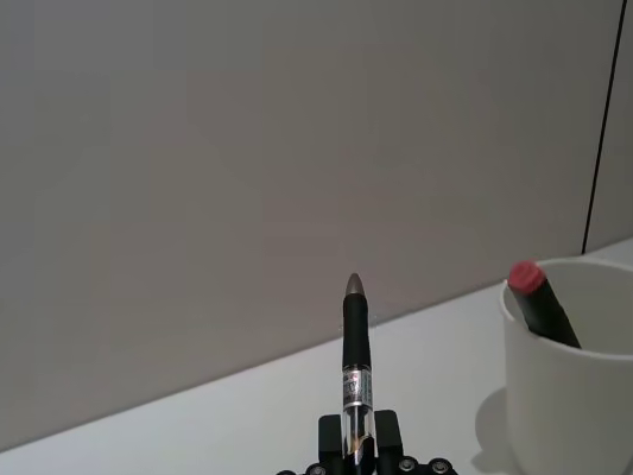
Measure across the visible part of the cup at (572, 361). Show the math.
Actual size ≈ 12.9 cm
Edges: (517, 462), (626, 266)
Size in the image = sqrt((626 - 517)^2 + (462 - 266)^2) = 224 px
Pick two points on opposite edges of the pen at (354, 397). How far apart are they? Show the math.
Actual size ≈ 1.1 cm
Edges: (344, 398), (372, 397)
Size in the image = sqrt((372 - 344)^2 + (398 - 397)^2) = 28 px
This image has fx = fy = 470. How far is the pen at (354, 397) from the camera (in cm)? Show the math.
Depth = focal length * actual size / size in the image = 470 * 1.1 / 28 = 18.5 cm
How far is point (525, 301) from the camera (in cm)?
19.2
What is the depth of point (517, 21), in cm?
35.2
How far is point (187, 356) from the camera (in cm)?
35.2
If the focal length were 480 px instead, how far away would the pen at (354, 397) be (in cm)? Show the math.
Depth = focal length * actual size / size in the image = 480 * 1.1 / 28 = 18.9 cm
